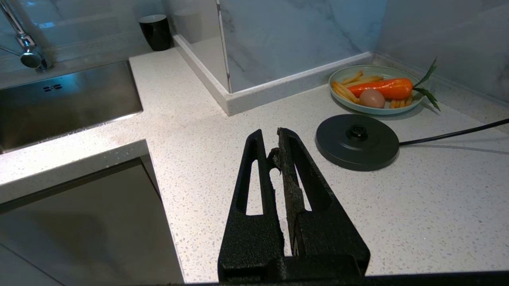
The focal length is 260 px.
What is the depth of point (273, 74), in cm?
54.9
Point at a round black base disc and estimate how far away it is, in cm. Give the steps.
Position in the image: (358, 142)
Edges: (315, 137), (398, 147)
Size in the image = √((398 − 315)² + (147 − 137)²) = 84 px
True size ≈ 13.3 cm
Depth = focal length × true size ÷ size in the image = 260 × 13.3 ÷ 84 = 41.2 cm
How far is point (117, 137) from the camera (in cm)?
51.4
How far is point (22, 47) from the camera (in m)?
0.73
